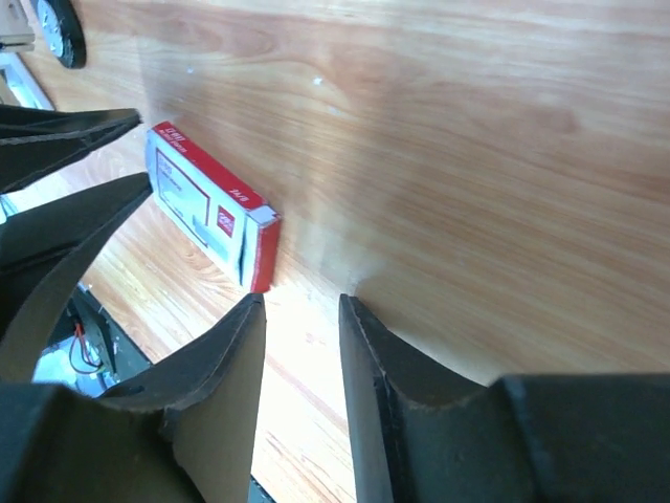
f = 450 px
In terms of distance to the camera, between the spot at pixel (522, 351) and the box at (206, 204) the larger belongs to the box at (206, 204).
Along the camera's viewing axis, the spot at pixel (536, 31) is 0.084 meters out.
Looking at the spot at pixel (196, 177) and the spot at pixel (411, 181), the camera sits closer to the spot at pixel (411, 181).
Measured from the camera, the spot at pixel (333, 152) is 0.131 meters away.
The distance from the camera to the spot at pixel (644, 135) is 0.079 meters.
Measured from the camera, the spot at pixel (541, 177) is 0.093 meters away.
